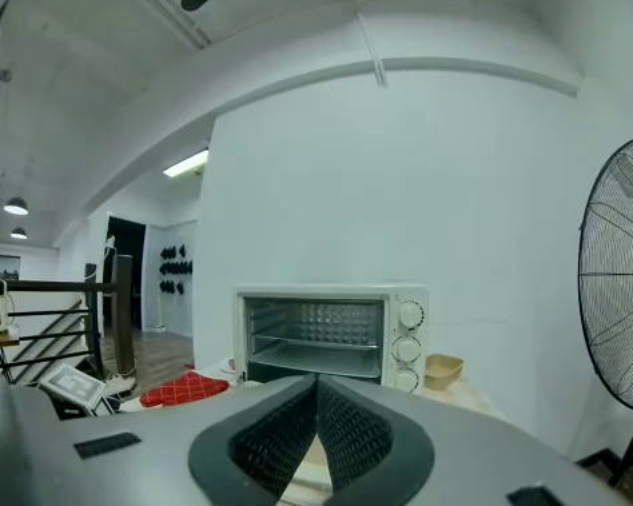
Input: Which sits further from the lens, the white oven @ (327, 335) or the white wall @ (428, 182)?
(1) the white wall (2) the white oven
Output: (1) the white wall
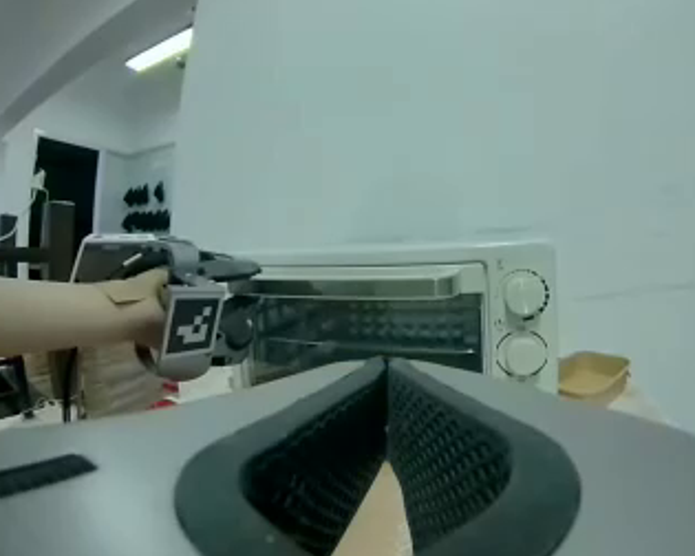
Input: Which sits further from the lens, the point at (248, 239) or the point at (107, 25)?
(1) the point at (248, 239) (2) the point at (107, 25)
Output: (2) the point at (107, 25)
